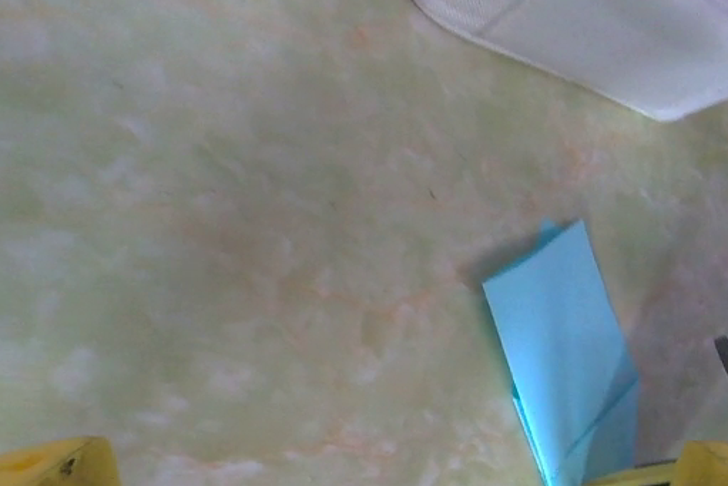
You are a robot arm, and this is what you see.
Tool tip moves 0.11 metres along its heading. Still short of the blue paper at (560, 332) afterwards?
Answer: yes
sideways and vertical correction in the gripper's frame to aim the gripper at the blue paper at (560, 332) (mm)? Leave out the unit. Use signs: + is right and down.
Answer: 87, 106
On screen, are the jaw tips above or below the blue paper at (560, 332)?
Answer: below
